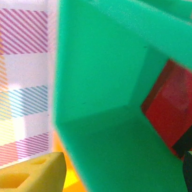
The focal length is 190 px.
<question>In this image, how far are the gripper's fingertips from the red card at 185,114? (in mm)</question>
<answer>That's about 62 millimeters.</answer>
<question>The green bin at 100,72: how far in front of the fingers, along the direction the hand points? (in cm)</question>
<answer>About 6.3 centimeters.</answer>
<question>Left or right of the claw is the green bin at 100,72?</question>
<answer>My answer: left.</answer>
